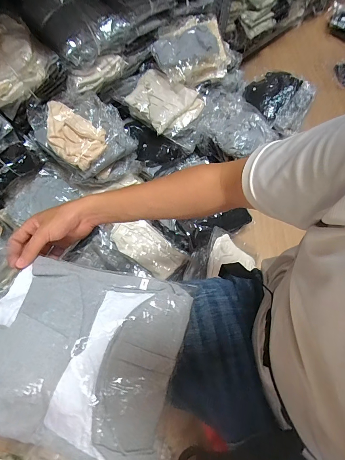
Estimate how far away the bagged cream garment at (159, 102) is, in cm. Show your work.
Edge pixels: (138, 78), (194, 119)
Physical span ≈ 24.9 cm
Apparent span = √((194 - 138)² + (119 - 78)²) = 69 px
Focal length ≈ 270 px
Depth = focal length · physical span / apparent span = 270 · 24.9 / 69 = 97.4 cm
